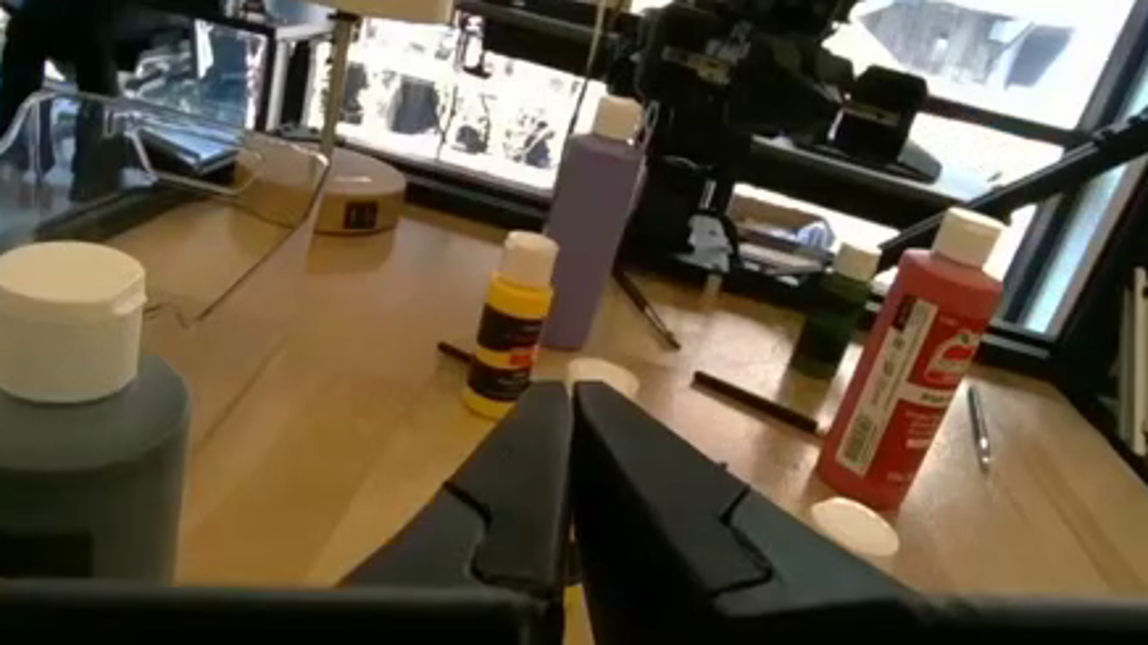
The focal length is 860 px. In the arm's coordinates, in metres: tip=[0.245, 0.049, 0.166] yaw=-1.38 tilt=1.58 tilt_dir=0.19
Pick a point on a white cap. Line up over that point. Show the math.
White cap: at (965, 243)
Going straight down, the gripper lands: below the image
Gap right in the image ≈ 0.239 m
Gap up in the image ≈ 0.306 m
Image right, in the arm's axes = (cos(yaw), sin(yaw)) = (cos(-1.38), sin(-1.38)) = (0.190, -0.982)
Image up, in the arm's axes = (-sin(yaw), cos(yaw)) = (0.982, 0.190)
Move = gap right × image right + gap up × image up = 0.239 × (0.190, -0.982) + 0.306 × (0.982, 0.190) = (0.346, -0.177) m
New position = tip + move = (0.245, 0.049) + (0.346, -0.177) = (0.591, -0.128) m
Length of the move = √(0.346² + (-0.177)²) = 0.389 m
Lined up before the move (within 0.02 m)? 0.389 ≥ 0.02, so no
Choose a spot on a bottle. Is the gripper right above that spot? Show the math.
Bottle: at (941, 298)
Going straight down, the gripper lands: below the image
Gap right in the image ≈ 0.232 m
Gap up in the image ≈ 0.295 m
Image right, in the arm's axes = (cos(yaw), sin(yaw)) = (cos(-1.38), sin(-1.38)) = (0.190, -0.982)
Image up, in the arm's axes = (-sin(yaw), cos(yaw)) = (0.982, 0.190)
Move = gap right × image right + gap up × image up = 0.232 × (0.190, -0.982) + 0.295 × (0.982, 0.190) = (0.334, -0.172) m
New position = tip + move = (0.245, 0.049) + (0.334, -0.172) = (0.579, -0.123) m
Length of the move = √(0.334² + (-0.172)²) = 0.376 m
Lined up (within 0.02 m)? 0.376 ≥ 0.02, so no
